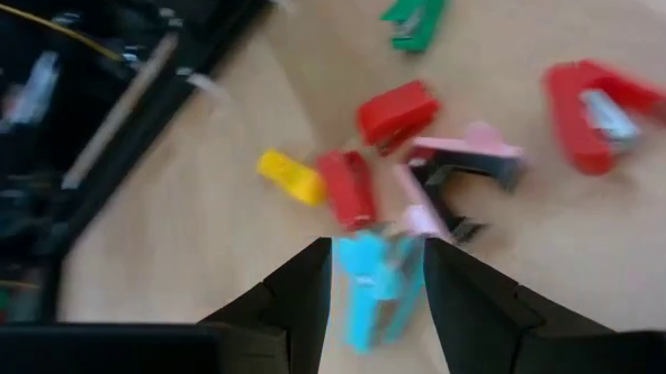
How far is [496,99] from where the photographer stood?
0.159 m

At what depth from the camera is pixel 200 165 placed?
1.037 ft

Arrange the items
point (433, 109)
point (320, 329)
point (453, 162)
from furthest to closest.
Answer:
1. point (433, 109)
2. point (453, 162)
3. point (320, 329)

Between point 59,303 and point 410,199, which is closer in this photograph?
point 410,199

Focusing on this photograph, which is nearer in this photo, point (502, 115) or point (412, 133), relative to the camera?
point (502, 115)

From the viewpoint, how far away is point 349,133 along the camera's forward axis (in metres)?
0.212

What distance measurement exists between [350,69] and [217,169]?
0.137 meters

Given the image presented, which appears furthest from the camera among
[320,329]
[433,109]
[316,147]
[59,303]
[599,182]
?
[59,303]

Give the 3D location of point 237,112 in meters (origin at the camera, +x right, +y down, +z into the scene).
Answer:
(-0.079, -0.062, 0.305)

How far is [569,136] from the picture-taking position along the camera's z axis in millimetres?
119

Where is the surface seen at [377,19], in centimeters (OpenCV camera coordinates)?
(2.8, -10.5, 22.8)

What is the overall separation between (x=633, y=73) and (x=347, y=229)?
0.424 feet

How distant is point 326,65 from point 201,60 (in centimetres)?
15.5

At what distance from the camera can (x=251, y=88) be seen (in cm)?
30.5

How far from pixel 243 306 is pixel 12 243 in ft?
12.402

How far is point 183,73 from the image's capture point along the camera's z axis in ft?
1.136

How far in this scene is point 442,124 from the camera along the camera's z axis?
17.2 centimetres

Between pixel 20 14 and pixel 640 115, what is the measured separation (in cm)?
253.4

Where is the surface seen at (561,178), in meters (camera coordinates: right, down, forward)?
(0.085, -0.003, 0.132)

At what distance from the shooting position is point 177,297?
10.80 inches

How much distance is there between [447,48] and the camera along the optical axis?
0.185m

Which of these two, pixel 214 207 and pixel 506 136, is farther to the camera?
pixel 214 207
